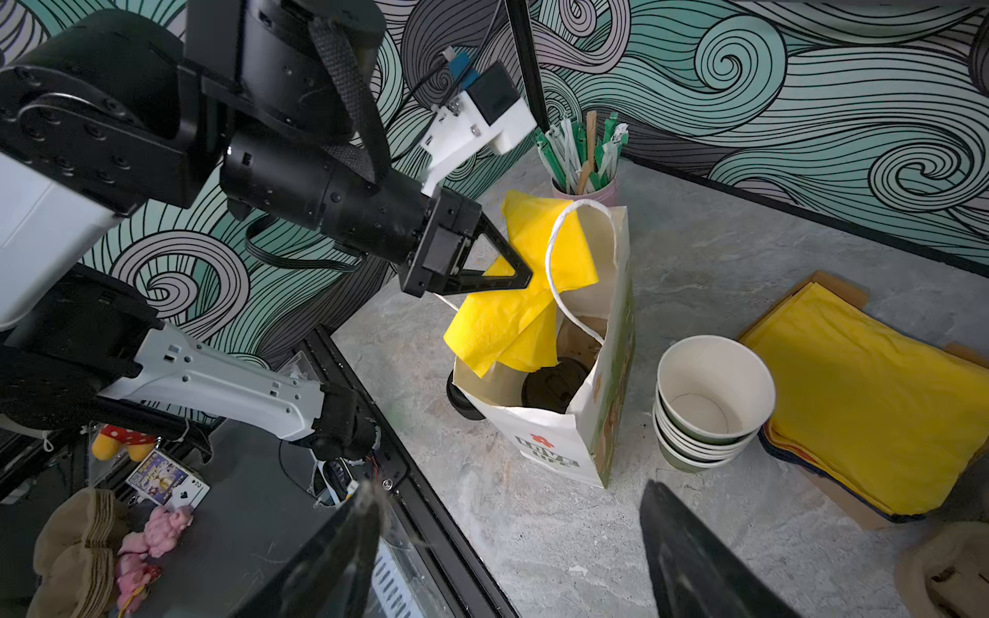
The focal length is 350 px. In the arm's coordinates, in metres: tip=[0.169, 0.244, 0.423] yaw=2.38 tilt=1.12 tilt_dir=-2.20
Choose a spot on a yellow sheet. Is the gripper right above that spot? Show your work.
Yellow sheet: at (509, 325)
Where the gripper would land: (596, 563)
Offset right in the picture ≈ -0.034 m
Offset up in the picture ≈ 0.147 m
Picture right, in the arm's axes = (cos(yaw), sin(yaw)) = (cos(2.38), sin(2.38)) = (-0.724, 0.690)
Picture up, in the arm's axes = (-sin(yaw), cos(yaw)) = (-0.690, -0.724)
Move = offset right × picture right + offset up × picture up = -0.034 × (-0.724, 0.690) + 0.147 × (-0.690, -0.724) = (-0.077, -0.130) m
New position = tip + move = (0.169, 0.244) + (-0.077, -0.130) = (0.092, 0.114) m
Distance to move = √((-0.077)² + (-0.130)²) = 0.151 m
Lined up (within 0.02 m)? 0.151 ≥ 0.02, so no
